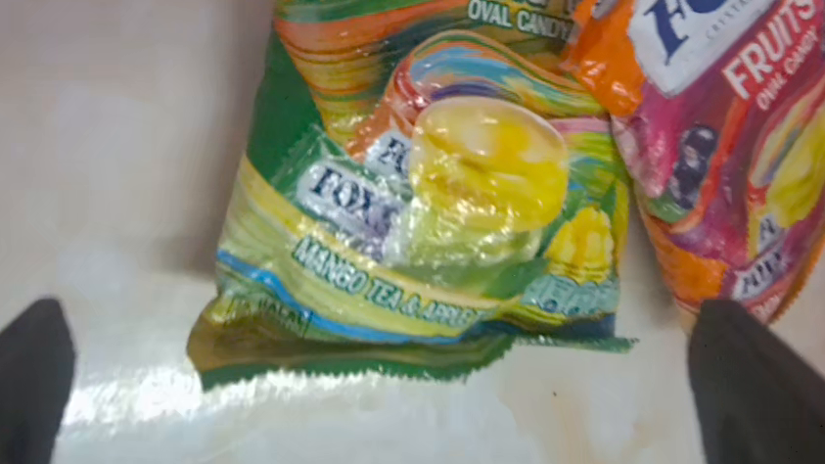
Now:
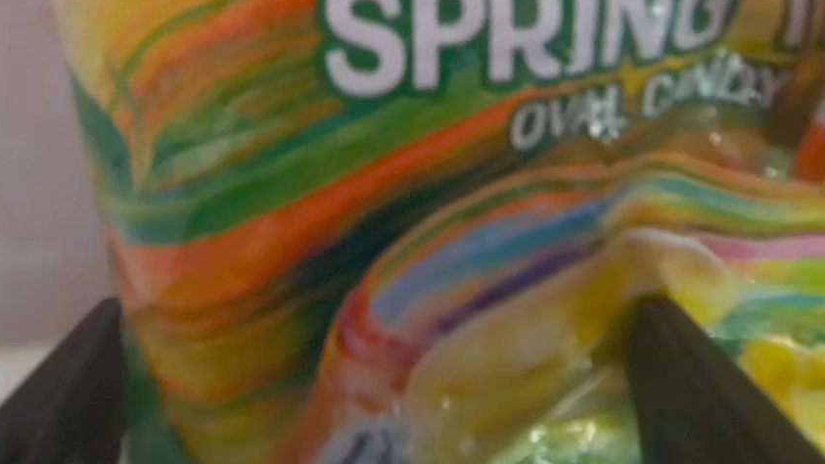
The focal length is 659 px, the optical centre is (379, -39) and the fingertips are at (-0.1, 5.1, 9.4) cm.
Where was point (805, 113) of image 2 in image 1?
[566, 40]
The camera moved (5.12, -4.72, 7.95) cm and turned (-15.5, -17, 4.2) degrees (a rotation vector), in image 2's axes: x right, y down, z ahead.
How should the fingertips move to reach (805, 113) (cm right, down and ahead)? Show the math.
Match in image 1: (566, 40)
Lens distortion: small
With the camera's turn undone = (566, 40) rotated by (15.5, 17, -4.2) degrees = (807, -166)
Parallax in y = -166 - 113 = -279 px
Pixels from centre = -166 - (-39) = -127 px
Depth = (focal length · move down - pixels from centre · move ahead) / parallax = (659 · (-4.72) - (-127) · 7.95) / (-279) = (-3110.48 - (-1009.65)) / (-279) = -2100.83 / (-279) = 7.5 cm
Right of the camera = (x - centre x) · depth / focal length = (805 - 379) · 7.5 / 659 = 4.8 cm
Down from the camera = (y - centre y) · depth / focal length = (113 - (-39)) · 7.5 / 659 = 1.7 cm
Offset = (right, down, depth) - fingertips = (4.8, 1.7, 7.5) - (-0.1, 5.1, 9.4) = (4.9, -3.4, -1.9) cm
Between the fingers? no
